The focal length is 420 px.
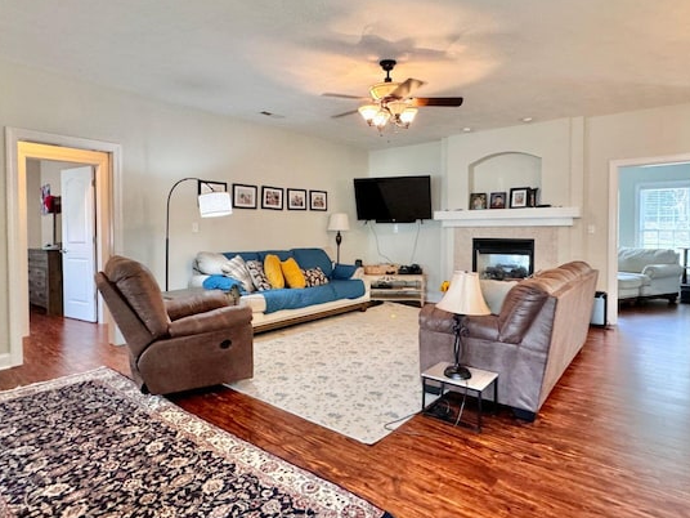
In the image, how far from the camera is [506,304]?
2740mm

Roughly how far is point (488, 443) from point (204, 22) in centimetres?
329

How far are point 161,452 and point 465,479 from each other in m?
1.61

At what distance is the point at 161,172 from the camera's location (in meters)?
4.77

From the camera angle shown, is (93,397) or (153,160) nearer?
(93,397)

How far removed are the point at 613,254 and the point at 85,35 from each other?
20.0ft

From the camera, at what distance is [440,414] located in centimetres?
280

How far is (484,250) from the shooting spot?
6.43 m

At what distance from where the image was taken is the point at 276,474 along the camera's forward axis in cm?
214

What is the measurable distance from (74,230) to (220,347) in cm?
391

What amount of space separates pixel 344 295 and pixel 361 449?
342cm

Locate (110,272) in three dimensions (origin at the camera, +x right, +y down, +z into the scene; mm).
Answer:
(-1654, 91, 2964)

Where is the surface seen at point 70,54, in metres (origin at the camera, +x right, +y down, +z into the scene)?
(-2.27, -1.69, 3.40)

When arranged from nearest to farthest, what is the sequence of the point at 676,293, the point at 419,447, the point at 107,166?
1. the point at 419,447
2. the point at 107,166
3. the point at 676,293

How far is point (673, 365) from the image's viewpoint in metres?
3.81

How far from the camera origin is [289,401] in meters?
3.04

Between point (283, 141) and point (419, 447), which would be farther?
point (283, 141)

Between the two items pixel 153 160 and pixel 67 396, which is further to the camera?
pixel 153 160

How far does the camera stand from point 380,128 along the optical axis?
12.3ft

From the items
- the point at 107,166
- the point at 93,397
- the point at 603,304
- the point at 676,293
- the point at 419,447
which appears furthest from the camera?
the point at 676,293

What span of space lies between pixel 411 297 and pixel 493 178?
7.45ft

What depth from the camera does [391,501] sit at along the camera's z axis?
6.40 ft

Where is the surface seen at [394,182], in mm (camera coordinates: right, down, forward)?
(853, -1323, 7138)
